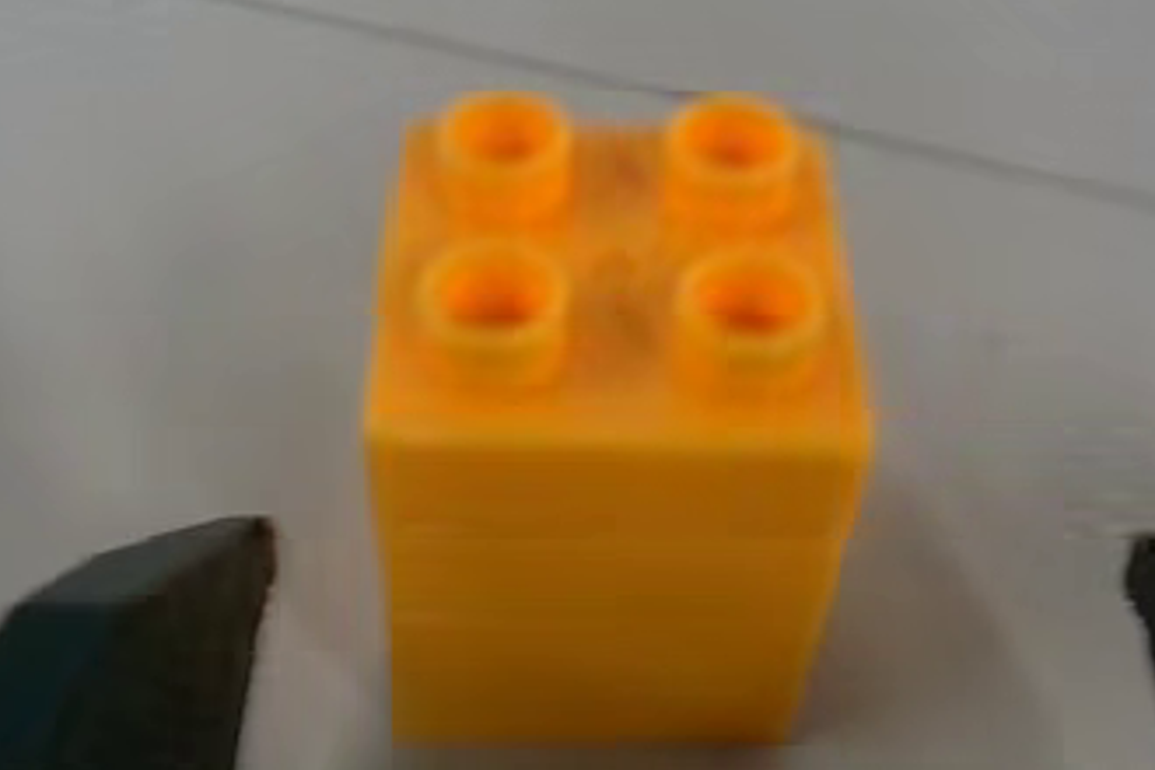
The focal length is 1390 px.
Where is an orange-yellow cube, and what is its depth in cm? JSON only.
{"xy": [621, 432], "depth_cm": 9.0}
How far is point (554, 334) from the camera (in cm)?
9.0
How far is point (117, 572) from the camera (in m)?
0.083
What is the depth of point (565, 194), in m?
0.103
